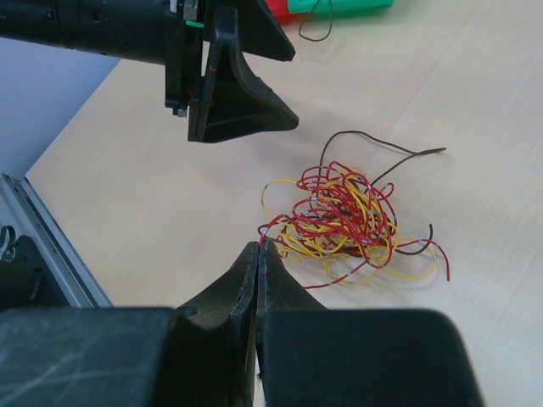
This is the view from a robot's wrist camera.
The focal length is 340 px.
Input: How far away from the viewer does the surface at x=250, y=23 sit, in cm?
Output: 25.7
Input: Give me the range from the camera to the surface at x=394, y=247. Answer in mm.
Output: 249
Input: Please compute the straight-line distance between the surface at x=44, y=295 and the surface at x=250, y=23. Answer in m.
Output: 0.378
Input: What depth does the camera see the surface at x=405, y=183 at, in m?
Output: 0.277
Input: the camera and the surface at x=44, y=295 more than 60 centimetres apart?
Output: no
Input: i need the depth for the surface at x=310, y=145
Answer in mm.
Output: 334
